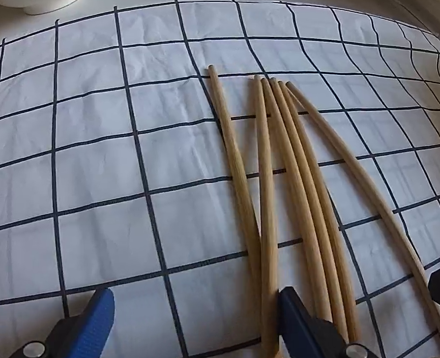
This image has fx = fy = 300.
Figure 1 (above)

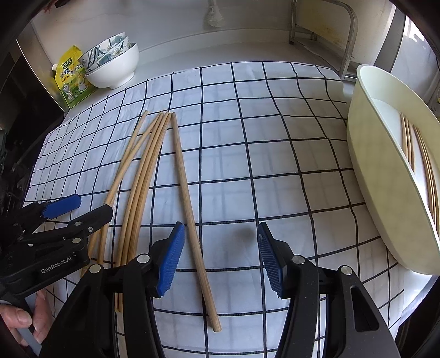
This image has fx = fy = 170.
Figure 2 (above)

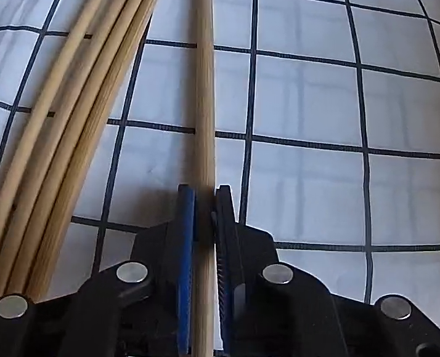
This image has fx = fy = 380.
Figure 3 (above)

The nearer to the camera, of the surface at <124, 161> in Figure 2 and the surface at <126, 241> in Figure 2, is the surface at <126, 241> in Figure 2.
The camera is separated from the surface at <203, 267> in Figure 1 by 5.0 inches.
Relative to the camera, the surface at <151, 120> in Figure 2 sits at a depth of 8.0 inches.
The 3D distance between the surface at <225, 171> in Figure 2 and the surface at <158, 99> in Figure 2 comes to 6.5 inches.
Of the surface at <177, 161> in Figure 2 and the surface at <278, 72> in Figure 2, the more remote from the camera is the surface at <278, 72> in Figure 2.
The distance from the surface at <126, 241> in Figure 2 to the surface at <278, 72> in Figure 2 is 11.2 inches.
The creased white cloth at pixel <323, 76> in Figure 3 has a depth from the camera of 5.9 inches.
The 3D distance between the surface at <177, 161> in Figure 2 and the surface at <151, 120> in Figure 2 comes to 3.5 inches.
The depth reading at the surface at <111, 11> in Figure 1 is 7.7 inches.
